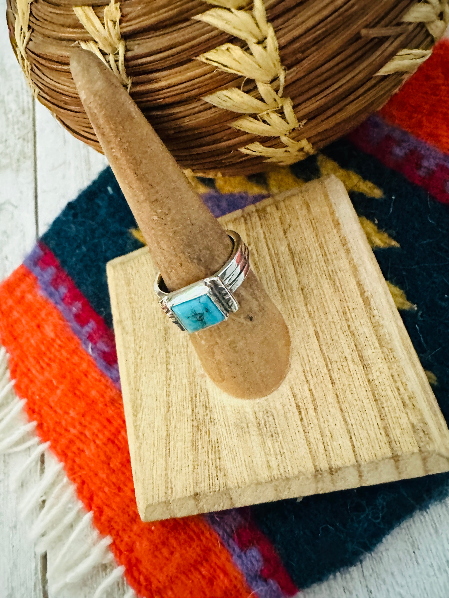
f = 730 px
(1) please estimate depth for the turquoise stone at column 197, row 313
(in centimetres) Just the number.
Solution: 16.3
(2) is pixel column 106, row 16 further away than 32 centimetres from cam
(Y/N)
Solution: N.
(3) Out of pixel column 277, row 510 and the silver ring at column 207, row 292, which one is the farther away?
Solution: pixel column 277, row 510
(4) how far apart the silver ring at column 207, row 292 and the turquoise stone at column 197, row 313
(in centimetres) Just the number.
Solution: 0.6
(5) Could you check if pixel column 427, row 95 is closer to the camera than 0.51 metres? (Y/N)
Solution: Y.
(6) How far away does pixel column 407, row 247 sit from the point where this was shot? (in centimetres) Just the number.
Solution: 21.6
